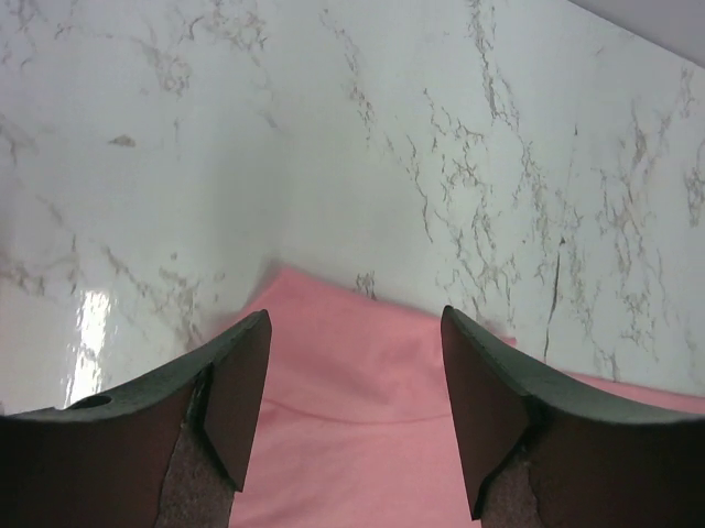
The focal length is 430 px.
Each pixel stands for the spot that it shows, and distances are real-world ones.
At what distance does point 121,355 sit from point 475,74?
27.3 centimetres

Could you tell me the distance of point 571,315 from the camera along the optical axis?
12.98 inches

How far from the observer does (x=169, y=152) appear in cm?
22.2

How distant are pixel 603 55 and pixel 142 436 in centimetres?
39.1

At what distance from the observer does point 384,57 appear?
0.862 feet

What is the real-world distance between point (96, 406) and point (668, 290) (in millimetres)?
432

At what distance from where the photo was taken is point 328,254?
0.842ft

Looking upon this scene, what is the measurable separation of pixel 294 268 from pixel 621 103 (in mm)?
291

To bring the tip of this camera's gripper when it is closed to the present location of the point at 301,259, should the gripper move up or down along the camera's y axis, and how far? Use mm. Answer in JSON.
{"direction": "up", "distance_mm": 22}

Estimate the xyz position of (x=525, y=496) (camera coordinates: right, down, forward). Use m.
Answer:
(0.029, 0.041, 0.075)

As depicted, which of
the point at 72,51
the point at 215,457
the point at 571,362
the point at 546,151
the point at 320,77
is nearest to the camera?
the point at 215,457

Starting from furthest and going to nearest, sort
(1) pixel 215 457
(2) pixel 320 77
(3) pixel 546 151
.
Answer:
(3) pixel 546 151, (2) pixel 320 77, (1) pixel 215 457

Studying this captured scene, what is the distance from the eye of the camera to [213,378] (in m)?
0.091

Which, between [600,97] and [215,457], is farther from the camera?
[600,97]

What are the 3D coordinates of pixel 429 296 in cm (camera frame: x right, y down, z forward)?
(4.6, 2.0, 28.3)

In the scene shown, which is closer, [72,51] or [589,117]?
[72,51]

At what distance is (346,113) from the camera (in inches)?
10.07

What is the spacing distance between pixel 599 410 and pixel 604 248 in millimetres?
316

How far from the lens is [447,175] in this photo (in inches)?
11.15

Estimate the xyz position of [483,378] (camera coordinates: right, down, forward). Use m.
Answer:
(0.029, 0.027, 0.101)

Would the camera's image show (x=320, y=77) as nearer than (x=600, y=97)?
Yes

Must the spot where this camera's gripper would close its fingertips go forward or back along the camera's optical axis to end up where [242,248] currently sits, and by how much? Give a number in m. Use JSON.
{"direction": "forward", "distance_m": 0.089}

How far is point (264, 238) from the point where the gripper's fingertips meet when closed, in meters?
0.112

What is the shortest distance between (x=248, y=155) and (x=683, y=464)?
229 mm

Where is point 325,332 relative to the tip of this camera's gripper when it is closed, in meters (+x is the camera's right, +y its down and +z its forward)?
(-0.018, 0.022, 0.109)

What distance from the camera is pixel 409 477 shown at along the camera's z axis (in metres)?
0.286

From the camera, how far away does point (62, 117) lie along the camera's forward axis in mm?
205
